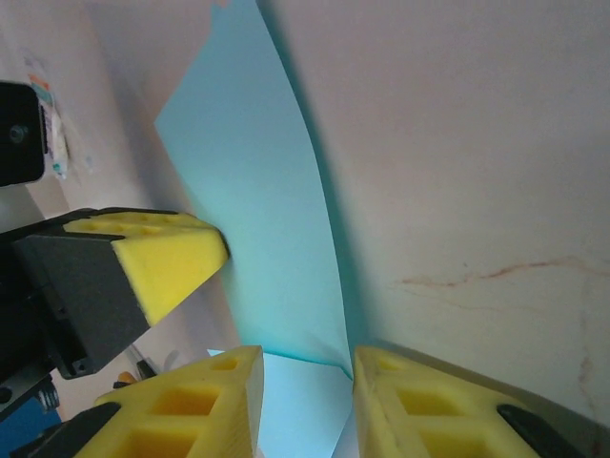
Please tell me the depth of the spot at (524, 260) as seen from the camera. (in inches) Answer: About 2.5 in.
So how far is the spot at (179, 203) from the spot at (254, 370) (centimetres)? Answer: About 12.8 cm.
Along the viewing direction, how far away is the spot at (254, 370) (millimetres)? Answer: About 81 mm.
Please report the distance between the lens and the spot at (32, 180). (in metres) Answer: About 0.171 m.
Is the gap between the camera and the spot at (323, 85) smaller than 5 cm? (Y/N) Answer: N.
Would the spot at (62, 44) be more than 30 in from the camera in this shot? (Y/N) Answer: N.
